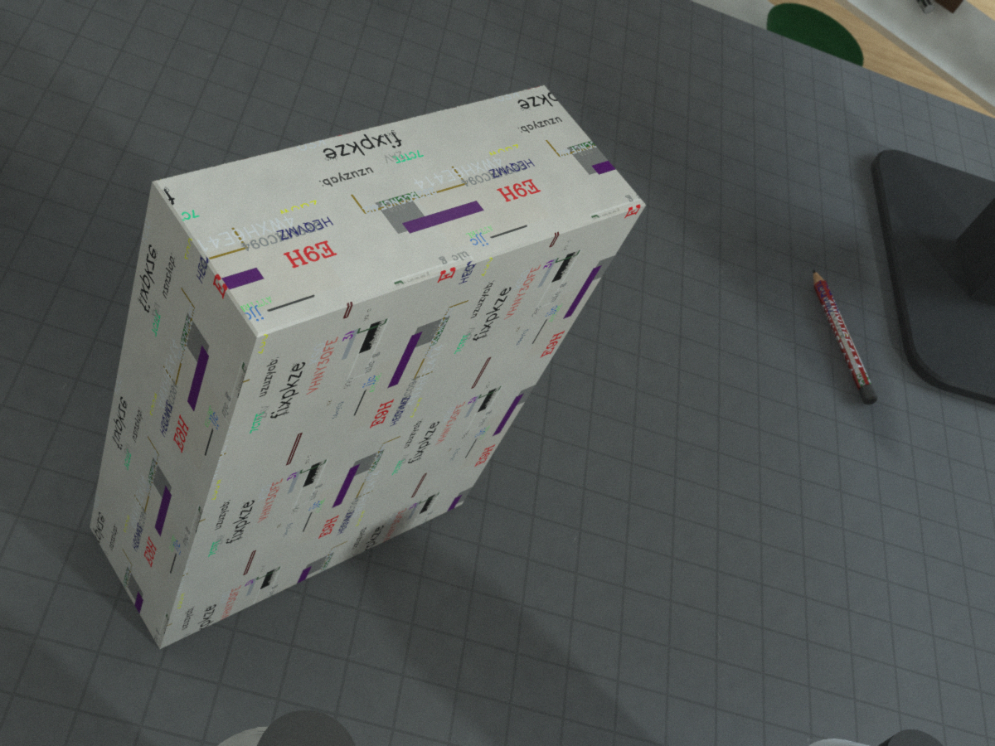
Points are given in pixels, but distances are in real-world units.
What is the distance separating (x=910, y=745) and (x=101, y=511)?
33.3 centimetres

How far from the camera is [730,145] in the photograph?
87.8cm

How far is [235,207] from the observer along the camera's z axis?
1.291ft

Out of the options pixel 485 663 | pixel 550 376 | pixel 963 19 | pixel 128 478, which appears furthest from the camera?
pixel 963 19

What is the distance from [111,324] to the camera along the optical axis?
0.620 metres

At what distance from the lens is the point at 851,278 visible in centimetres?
83.6

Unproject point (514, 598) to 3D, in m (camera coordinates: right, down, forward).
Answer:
(0.008, 0.108, 0.605)

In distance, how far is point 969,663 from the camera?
0.675 meters

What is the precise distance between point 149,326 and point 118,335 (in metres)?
0.202

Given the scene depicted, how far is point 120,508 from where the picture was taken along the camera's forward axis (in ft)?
1.681

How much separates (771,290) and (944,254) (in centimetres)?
15.2

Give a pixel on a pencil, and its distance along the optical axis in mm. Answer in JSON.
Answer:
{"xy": [844, 341], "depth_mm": 785}

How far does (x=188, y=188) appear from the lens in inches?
15.42

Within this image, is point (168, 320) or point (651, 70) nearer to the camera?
point (168, 320)

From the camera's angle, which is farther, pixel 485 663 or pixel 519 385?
pixel 485 663

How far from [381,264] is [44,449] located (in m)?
0.247

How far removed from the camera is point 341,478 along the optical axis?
0.499 metres

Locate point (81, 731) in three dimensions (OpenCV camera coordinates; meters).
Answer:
(-0.165, 0.142, 0.502)
